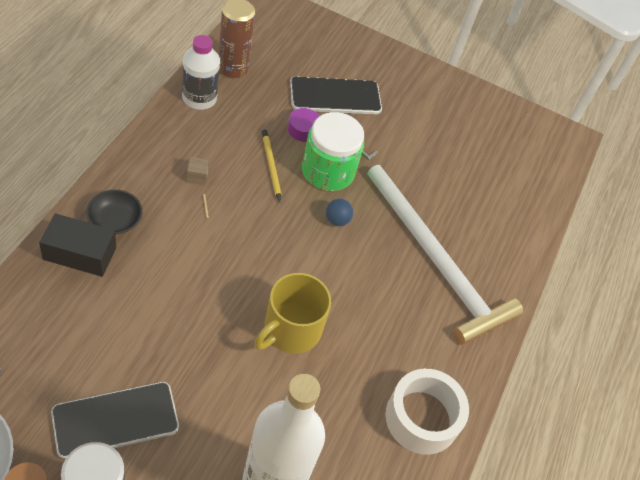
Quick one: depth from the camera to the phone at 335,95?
1.44 metres.
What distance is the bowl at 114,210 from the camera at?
1.24 metres.
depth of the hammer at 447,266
1.26 metres.
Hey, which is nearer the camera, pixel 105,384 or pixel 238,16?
Pixel 105,384.
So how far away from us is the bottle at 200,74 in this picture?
1.32 metres.
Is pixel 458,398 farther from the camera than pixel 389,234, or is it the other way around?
Pixel 389,234.
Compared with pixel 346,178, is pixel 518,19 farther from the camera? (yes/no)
Yes.
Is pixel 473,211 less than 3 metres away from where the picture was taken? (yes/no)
Yes.
